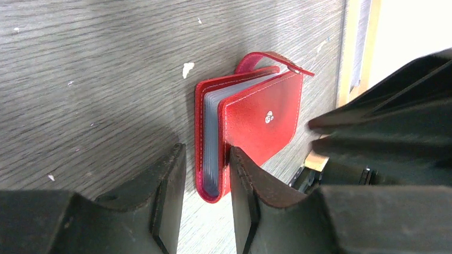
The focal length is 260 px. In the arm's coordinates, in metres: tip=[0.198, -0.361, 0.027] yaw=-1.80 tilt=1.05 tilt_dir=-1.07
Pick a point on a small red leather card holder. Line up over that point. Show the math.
Small red leather card holder: at (248, 101)
Where the gripper would land: (206, 150)
Error right in the picture ≈ 0.021 m
Error up in the picture ≈ 0.028 m
Picture right, in the arm's axes = (cos(yaw), sin(yaw)) = (cos(-1.80), sin(-1.80)) = (-0.227, -0.974)
Picture up, in the arm's axes = (-sin(yaw), cos(yaw)) = (0.974, -0.227)
Move = error right × picture right + error up × picture up = 0.021 × (-0.227, -0.974) + 0.028 × (0.974, -0.227) = (0.023, -0.027) m
Goal = tip + move = (0.198, -0.361) + (0.023, -0.027) = (0.221, -0.388) m
Length of the move = √(0.023² + (-0.027)²) = 0.035 m
Already lined up (within 0.02 m)? 0.035 ≥ 0.02, so no
